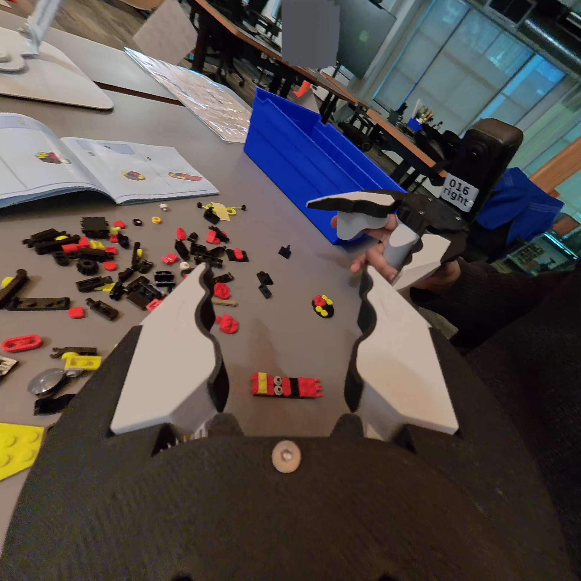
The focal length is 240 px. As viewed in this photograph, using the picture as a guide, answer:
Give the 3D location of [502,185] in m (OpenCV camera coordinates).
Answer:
(1.702, -0.843, 1.954)

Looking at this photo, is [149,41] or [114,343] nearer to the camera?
[114,343]

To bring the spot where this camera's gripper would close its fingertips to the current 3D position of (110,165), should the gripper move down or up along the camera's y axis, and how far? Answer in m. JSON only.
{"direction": "up", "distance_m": 0.123}

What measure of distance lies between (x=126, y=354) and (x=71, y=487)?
0.117 feet

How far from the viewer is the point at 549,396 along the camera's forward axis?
19.4 centimetres

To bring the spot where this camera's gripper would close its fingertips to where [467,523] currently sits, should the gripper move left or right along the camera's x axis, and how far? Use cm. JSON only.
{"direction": "right", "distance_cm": 3.0}

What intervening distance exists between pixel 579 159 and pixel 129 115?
9.646 ft

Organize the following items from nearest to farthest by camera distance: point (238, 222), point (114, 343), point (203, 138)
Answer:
point (114, 343), point (238, 222), point (203, 138)

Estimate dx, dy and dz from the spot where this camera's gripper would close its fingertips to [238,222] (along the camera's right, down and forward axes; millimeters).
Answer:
(-71, -77, 177)

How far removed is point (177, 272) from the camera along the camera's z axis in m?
0.233

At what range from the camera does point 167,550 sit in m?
0.039

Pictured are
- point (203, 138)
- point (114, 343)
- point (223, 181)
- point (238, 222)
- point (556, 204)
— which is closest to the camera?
point (114, 343)

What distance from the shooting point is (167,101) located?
17.70 inches

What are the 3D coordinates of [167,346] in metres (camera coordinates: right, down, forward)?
(-0.040, 0.018, 0.080)

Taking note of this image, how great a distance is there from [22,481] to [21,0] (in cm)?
344.6

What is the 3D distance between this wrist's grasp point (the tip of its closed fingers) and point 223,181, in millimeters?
291

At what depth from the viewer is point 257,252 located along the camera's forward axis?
0.312 meters

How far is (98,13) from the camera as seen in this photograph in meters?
2.470

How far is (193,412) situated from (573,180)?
260.40 inches

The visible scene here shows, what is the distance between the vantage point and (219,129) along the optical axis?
1.576 feet

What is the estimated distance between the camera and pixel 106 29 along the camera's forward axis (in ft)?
7.609

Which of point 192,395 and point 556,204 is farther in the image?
point 556,204

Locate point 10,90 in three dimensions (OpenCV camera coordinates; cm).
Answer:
(-30.3, -21.7, 26.4)

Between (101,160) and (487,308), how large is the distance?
53.3 cm

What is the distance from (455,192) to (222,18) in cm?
232.1

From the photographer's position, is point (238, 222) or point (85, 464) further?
point (238, 222)

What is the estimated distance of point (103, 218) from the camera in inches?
8.43
